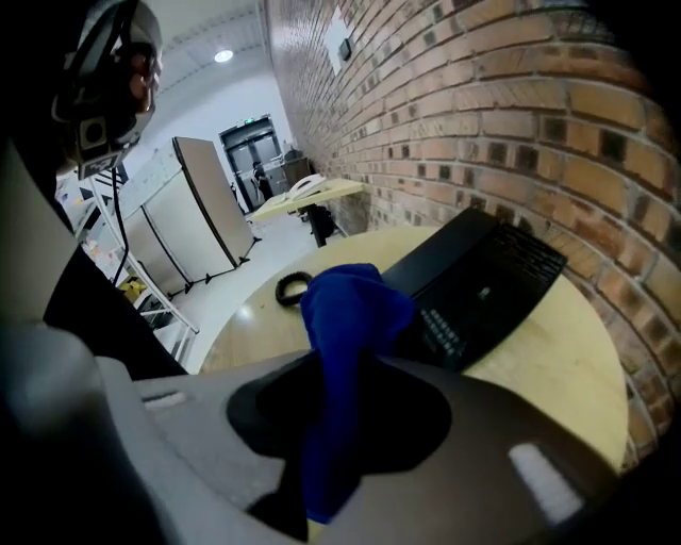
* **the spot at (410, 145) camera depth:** 42.3 cm
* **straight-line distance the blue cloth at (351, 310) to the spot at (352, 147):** 104.4 cm
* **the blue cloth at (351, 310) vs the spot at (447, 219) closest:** the blue cloth at (351, 310)
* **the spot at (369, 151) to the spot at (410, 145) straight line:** 31.3 cm
